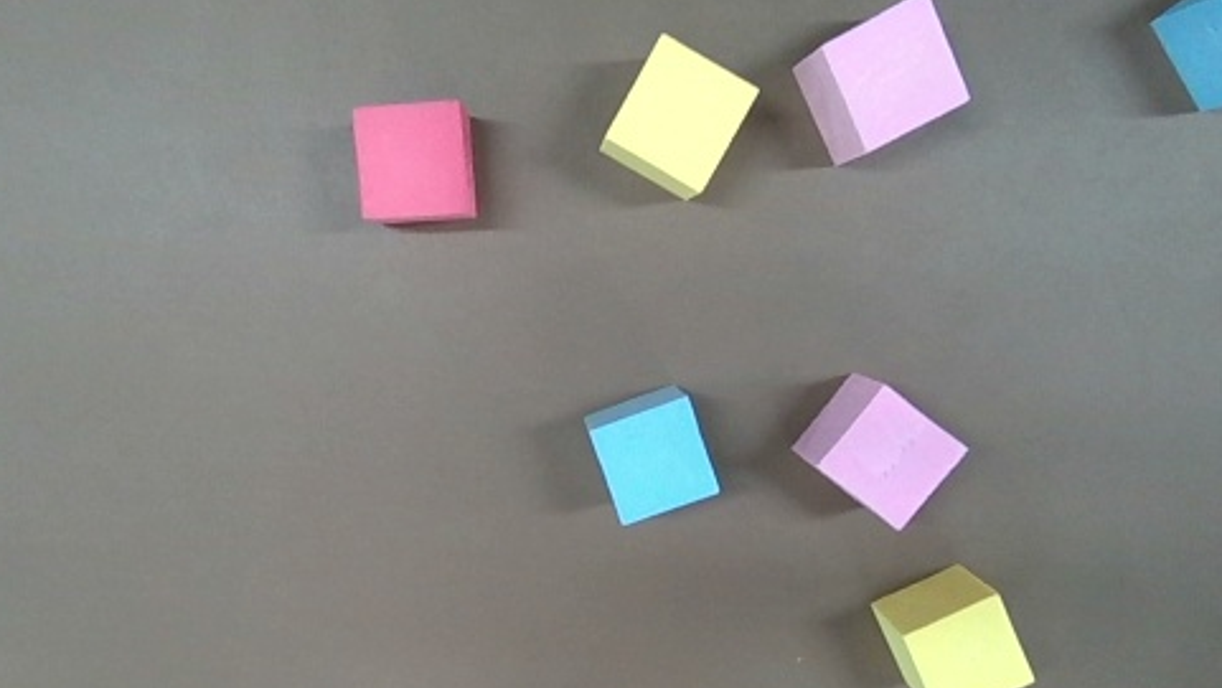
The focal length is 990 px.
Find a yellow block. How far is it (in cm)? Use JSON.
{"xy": [684, 107], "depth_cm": 52.3}
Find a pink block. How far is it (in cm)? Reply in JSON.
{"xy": [877, 82], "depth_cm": 52.0}
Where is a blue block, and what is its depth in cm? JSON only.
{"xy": [644, 437], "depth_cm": 56.2}
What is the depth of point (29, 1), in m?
0.59
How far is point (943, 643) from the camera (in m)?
0.58
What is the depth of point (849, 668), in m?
0.65
